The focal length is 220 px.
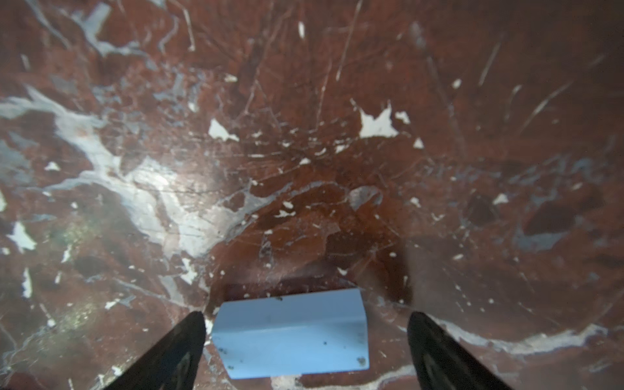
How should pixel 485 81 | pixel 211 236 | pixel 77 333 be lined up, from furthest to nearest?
pixel 77 333 → pixel 211 236 → pixel 485 81

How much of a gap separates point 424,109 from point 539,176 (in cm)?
4.7

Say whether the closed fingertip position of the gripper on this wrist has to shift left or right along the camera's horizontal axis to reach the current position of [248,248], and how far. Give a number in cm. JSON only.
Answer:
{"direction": "left", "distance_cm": 2.1}

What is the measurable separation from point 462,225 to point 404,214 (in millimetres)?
23

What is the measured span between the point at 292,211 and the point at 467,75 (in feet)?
0.216

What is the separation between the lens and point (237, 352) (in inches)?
3.53

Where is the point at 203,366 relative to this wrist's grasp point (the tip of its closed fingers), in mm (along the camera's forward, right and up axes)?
(23, -53, -35)

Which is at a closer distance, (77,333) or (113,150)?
(113,150)

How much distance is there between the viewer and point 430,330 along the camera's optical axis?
0.079 m

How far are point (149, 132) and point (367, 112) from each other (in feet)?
0.228

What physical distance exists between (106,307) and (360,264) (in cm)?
11.8

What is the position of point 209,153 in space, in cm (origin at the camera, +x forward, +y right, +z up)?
(7.3, -3.2, 1.3)

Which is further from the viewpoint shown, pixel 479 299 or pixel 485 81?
pixel 479 299

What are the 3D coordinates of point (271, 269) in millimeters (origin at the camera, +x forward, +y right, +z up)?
(91, -14, -28)

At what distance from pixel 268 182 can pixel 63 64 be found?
0.067m

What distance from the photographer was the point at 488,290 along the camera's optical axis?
0.093m

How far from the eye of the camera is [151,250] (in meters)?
0.089

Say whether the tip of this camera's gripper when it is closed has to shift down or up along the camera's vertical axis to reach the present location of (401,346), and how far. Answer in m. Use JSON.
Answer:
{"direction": "down", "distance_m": 0.019}

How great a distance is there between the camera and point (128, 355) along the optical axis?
11.5cm

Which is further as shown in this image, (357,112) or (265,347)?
(265,347)

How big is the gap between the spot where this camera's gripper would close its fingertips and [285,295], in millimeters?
12

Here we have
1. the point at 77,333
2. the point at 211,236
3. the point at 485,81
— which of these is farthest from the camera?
the point at 77,333

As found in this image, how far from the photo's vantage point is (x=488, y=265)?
88 millimetres

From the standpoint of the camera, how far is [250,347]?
0.289ft

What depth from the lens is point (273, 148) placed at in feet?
0.236

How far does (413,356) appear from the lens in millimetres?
90

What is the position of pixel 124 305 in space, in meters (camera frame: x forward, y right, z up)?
(0.101, -0.083, -0.047)
